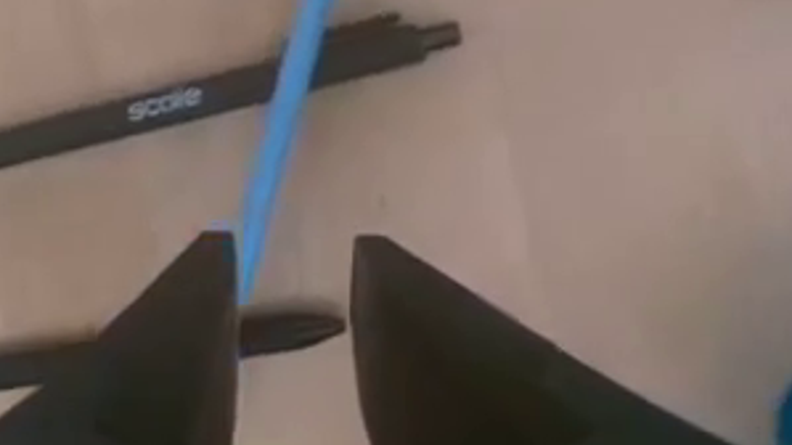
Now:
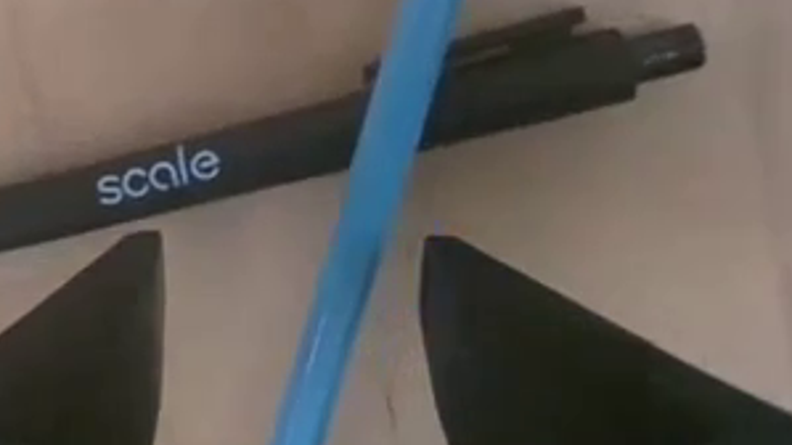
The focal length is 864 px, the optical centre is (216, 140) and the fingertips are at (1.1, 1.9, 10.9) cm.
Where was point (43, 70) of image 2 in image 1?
[94, 43]
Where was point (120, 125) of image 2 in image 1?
[139, 75]
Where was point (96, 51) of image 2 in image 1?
[127, 32]
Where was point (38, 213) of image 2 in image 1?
[90, 127]
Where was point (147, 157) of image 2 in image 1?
[158, 92]
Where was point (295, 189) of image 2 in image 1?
[241, 113]
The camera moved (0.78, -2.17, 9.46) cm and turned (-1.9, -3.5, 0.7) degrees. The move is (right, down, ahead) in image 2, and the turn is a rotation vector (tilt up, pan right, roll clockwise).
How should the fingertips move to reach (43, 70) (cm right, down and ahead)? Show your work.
Same point in image 1: (94, 43)
Lens distortion: small
Corrected for the turn = (94, 43) rotated by (1.9, 3.5, -0.7) degrees = (146, 16)
Parallax in x = 146 - 43 = 103 px
Pixels from centre = 146 - 216 = -70 px
Depth = (focal length * move right - pixels from centre * move ahead) / parallax = (864 * 0.78 - (-70) * 9.46) / 103 = (673.92 - (-662.2)) / 103 = 1336.12 / 103 = 13.0 cm
Right of the camera = (x - centre x) * depth / focal length = (43 - 216) * 13.0 / 864 = -2.6 cm
Down from the camera = (y - centre y) * depth / focal length = (70 - 140) * 13.0 / 864 = -1.1 cm
Offset = (right, down, depth) - fingertips = (-2.6, -1.1, 13.0) - (1.1, 1.9, 10.9) = (-3.7, -3.0, 2.1) cm
If I closed now, would that point be between the fingertips? no
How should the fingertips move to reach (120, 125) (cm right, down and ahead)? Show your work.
Same point in image 1: (139, 75)
Lens distortion: small
Corrected for the turn = (139, 75) rotated by (1.9, 3.5, -0.7) degrees = (191, 47)
Parallax in y = 47 - 125 = -78 px
Pixels from centre = 47 - 140 = -93 px
Depth = (focal length * move down - pixels from centre * move ahead) / parallax = (864 * (-2.17) - (-93) * 9.46) / (-78) = (-1874.88 - (-879.78)) / (-78) = -995.1 / (-78) = 12.8 cm
Right of the camera = (x - centre x) * depth / focal length = (120 - 216) * 12.8 / 864 = -1.4 cm
Down from the camera = (y - centre y) * depth / focal length = (125 - 140) * 12.8 / 864 = -0.2 cm
Offset = (right, down, depth) - fingertips = (-1.4, -0.2, 12.8) - (1.1, 1.9, 10.9) = (-2.5, -2.1, 1.9) cm
If I closed now, would that point be between the fingertips? no
